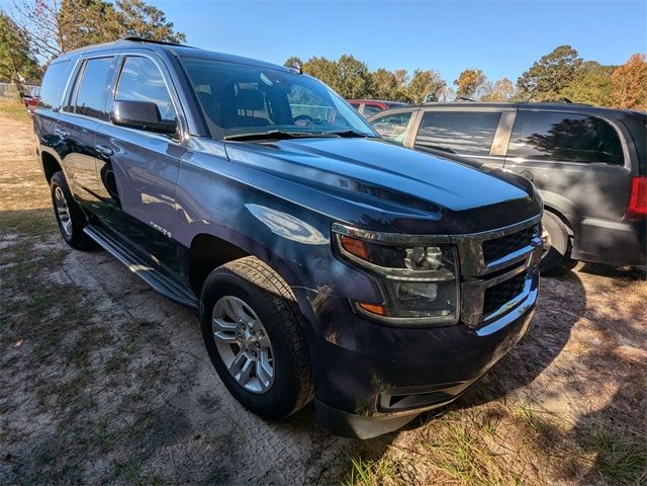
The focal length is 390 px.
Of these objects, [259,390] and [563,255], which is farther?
[563,255]

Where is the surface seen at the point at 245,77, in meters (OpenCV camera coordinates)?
(-0.58, -1.21, 2.87)

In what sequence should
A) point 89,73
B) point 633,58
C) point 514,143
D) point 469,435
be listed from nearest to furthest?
point 469,435 → point 89,73 → point 514,143 → point 633,58

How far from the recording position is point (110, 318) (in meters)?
3.08

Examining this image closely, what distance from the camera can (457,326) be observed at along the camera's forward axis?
1.61 m

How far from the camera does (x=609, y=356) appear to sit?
113 inches

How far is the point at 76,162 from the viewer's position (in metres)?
3.73

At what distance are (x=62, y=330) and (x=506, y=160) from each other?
15.0 feet

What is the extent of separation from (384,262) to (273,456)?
1.16 metres

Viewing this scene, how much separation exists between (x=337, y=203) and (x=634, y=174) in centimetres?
343

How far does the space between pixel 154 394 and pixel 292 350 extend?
110 centimetres

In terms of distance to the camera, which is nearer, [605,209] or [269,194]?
[269,194]

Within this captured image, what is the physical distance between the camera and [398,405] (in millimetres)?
1679

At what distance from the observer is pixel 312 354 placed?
169cm

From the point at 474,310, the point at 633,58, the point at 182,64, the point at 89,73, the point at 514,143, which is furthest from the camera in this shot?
the point at 633,58

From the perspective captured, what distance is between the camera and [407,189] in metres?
1.79

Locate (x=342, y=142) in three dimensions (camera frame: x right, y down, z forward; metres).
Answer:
(0.13, -0.67, 2.62)

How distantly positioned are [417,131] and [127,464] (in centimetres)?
486

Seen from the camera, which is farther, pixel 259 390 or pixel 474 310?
pixel 259 390

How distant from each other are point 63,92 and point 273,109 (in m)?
2.75

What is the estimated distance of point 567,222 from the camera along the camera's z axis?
4.04 meters

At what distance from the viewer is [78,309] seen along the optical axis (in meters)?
3.19

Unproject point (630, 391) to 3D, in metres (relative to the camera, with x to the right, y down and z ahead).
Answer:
(1.97, 0.95, 2.51)
